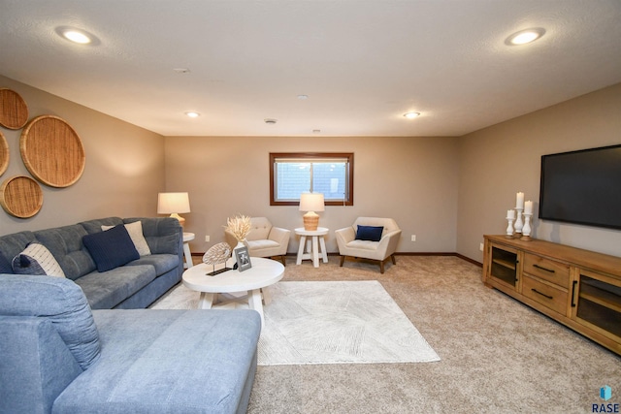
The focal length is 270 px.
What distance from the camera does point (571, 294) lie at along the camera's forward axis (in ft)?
7.75

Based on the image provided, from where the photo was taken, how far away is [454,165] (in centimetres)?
510

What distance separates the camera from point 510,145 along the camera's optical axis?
3795mm

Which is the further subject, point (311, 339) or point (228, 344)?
point (311, 339)

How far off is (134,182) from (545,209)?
557cm

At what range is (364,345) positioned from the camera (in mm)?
2189

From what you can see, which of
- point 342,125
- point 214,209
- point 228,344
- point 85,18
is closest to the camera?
point 228,344

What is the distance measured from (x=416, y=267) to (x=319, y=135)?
9.27 ft

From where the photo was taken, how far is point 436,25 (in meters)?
1.63

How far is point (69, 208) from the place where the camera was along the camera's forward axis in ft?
10.0

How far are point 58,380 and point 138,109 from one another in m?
3.14

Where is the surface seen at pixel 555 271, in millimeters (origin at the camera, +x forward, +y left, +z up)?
(2533, -2278, -604)

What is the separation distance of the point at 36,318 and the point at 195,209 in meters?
4.25

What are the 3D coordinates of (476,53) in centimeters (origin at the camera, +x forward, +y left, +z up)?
(197, -121, 111)

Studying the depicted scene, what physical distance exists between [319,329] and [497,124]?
3.92 metres

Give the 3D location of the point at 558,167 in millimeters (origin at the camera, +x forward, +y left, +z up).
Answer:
(3008, -2737, 439)

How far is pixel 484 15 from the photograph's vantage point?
1.54 m

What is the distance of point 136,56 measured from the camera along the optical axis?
202 cm

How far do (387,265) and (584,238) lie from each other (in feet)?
7.93

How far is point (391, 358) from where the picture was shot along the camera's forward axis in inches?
79.7

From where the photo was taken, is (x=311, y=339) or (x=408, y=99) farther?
(x=408, y=99)

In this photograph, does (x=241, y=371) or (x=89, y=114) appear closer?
(x=241, y=371)

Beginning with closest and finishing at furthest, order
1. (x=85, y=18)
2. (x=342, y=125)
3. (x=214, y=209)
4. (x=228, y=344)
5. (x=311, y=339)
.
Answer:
(x=228, y=344) → (x=85, y=18) → (x=311, y=339) → (x=342, y=125) → (x=214, y=209)
